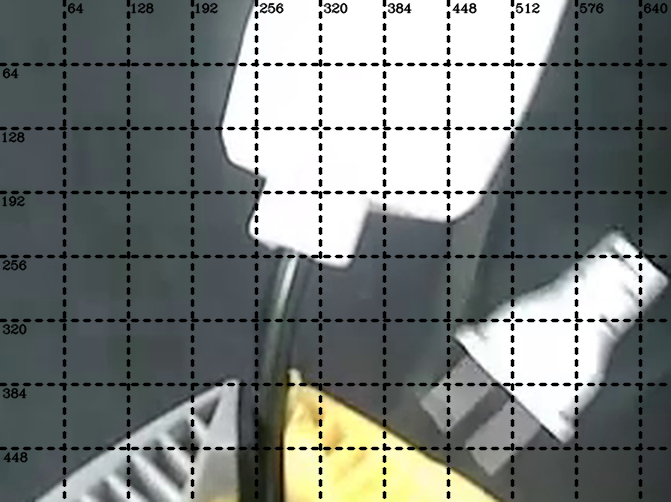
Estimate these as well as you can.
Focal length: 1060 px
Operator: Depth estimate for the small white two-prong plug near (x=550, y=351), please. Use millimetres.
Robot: 215 millimeters.
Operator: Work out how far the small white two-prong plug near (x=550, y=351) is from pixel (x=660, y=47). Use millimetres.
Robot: Roughly 63 millimeters.
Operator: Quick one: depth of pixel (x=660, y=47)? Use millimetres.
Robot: Approximately 208 millimeters.
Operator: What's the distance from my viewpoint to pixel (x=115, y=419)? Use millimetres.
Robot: The camera is 228 millimeters from pixel (x=115, y=419).
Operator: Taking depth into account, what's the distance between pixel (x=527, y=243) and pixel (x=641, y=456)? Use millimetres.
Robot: They're about 50 millimeters apart.
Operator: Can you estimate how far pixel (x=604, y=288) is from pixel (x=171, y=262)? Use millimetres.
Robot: 88 millimeters
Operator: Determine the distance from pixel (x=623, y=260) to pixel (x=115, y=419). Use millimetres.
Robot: About 110 millimeters.
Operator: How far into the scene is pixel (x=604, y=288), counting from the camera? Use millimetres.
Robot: Estimated at 211 millimeters.
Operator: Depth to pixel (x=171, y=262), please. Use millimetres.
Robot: Looks like 222 millimeters.
